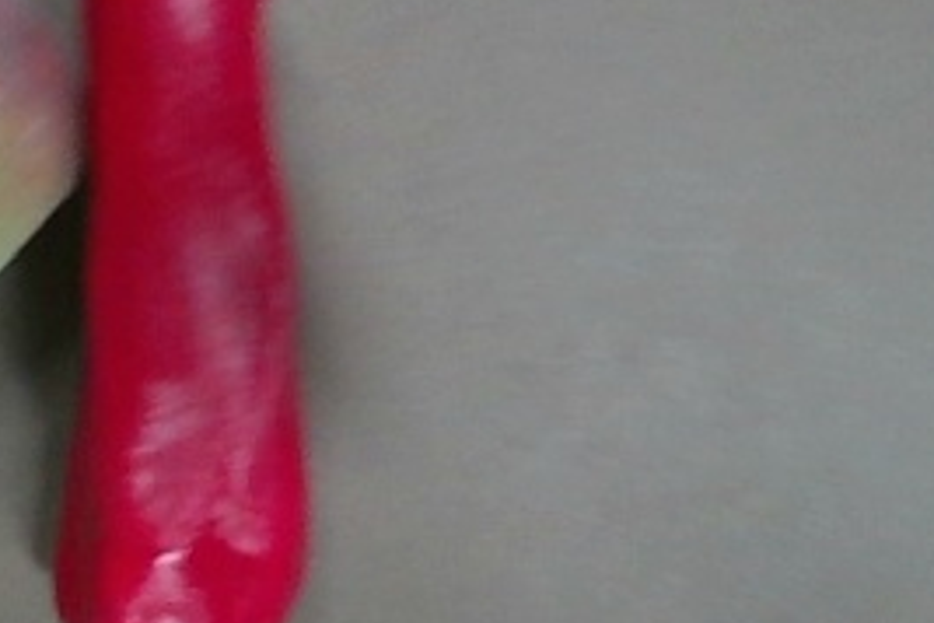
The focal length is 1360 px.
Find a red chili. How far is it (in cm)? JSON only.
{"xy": [187, 484], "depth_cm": 20.7}
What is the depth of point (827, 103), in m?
0.244
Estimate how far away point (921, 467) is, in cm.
26.1
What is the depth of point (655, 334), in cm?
24.8
